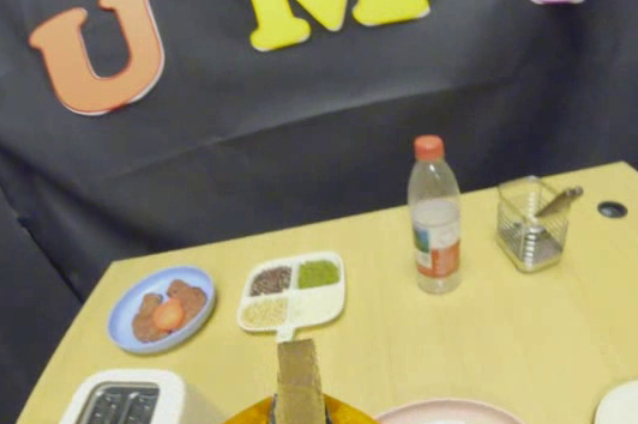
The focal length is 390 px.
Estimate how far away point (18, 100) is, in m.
0.646
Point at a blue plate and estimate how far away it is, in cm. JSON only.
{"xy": [187, 272], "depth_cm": 65.8}
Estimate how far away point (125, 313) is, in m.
0.601
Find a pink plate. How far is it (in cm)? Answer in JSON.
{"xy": [427, 413], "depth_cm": 32.8}
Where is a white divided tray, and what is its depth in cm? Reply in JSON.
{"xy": [305, 308], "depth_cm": 53.4}
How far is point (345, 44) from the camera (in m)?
0.671
